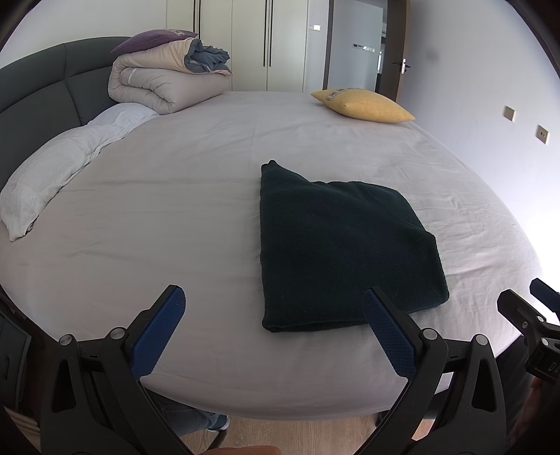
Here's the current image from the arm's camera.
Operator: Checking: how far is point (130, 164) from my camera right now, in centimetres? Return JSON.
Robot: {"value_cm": 53.8}
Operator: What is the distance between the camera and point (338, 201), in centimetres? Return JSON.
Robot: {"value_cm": 36.3}
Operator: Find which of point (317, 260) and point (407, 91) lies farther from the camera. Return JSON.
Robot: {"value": "point (407, 91)"}
